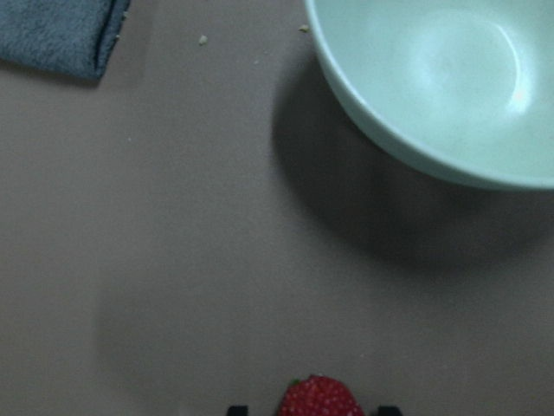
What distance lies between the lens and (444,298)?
15.9cm

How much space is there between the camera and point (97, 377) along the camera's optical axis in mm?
156

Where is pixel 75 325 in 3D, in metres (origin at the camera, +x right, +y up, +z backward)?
(-0.081, -0.047, -0.160)

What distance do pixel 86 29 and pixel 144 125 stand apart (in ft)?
0.15

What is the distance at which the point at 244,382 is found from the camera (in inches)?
6.09

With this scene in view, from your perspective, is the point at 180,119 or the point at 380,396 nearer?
the point at 380,396

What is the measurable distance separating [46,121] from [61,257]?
60 mm

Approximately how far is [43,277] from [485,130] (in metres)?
0.19

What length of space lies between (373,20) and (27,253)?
172 millimetres

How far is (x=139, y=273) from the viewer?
0.535 feet

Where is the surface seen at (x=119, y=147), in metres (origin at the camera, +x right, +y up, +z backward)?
(-0.068, 0.025, -0.173)

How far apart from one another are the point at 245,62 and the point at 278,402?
0.14 metres

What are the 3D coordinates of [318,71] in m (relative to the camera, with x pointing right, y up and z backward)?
(0.018, 0.060, -0.177)

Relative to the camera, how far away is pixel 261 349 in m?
0.16

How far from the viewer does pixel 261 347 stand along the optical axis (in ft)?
0.52

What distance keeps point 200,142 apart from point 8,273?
0.10m

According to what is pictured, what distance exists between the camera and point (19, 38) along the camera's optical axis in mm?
169

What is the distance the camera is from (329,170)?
0.555 ft

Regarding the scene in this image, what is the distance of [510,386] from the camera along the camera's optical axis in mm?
153
